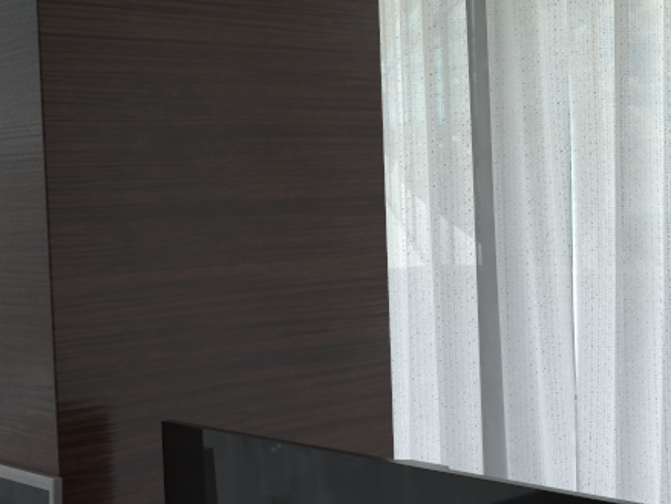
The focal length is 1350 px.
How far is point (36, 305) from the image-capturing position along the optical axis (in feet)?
7.73

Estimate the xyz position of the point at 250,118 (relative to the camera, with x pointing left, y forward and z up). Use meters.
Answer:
(0.16, 2.60, 0.25)

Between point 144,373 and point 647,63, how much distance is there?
1459 mm

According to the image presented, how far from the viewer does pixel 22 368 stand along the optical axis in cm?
241

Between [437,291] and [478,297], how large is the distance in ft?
0.42

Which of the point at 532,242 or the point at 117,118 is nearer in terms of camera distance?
the point at 117,118

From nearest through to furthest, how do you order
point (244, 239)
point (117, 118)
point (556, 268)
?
point (117, 118) → point (244, 239) → point (556, 268)

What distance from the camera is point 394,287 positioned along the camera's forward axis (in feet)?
12.7

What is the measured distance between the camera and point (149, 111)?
96.2 inches

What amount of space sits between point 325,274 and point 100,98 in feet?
2.00

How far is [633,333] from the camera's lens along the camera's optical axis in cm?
321

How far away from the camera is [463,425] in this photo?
12.1 feet

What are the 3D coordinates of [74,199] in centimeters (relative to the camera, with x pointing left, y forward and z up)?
(45, 235, 9)

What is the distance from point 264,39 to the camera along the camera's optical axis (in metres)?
2.62

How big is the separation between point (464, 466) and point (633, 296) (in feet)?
2.55

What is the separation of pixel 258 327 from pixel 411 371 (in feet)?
4.15

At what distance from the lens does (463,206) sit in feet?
12.0

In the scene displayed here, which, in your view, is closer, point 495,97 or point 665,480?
point 665,480

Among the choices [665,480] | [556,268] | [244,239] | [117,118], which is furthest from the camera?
[556,268]

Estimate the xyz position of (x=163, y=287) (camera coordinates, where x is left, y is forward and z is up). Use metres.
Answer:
(0.31, 2.47, -0.06)

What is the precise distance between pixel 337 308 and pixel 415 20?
1283mm

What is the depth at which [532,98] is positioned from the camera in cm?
344

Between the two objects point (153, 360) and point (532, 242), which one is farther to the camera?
point (532, 242)
